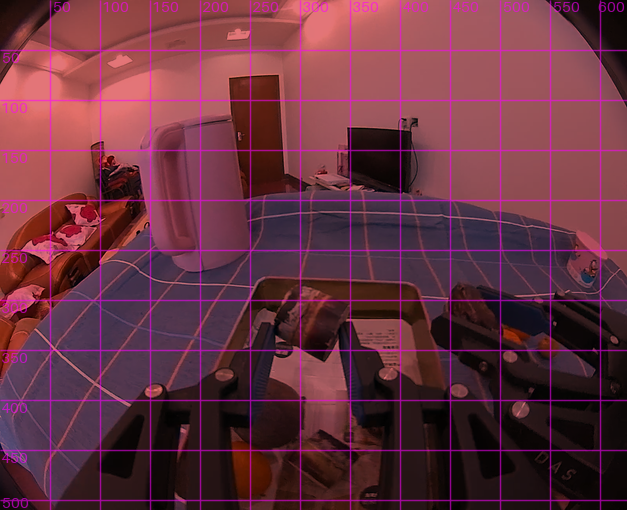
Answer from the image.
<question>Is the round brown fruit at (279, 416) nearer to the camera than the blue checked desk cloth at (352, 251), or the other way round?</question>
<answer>round brown fruit</answer>
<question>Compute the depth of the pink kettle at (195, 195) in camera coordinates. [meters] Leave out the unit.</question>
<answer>0.27</answer>
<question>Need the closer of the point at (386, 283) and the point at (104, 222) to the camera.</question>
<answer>point at (386, 283)</answer>
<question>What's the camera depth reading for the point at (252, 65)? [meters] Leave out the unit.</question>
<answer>2.93</answer>
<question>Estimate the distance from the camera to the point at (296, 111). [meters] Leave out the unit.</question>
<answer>3.15</answer>
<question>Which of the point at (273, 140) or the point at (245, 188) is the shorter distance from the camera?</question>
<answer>point at (245, 188)</answer>
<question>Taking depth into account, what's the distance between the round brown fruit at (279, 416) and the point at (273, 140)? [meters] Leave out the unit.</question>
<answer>4.41</answer>
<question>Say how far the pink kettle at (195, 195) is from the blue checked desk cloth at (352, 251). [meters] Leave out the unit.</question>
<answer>0.23</answer>
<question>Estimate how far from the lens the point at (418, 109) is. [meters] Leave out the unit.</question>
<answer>1.26</answer>
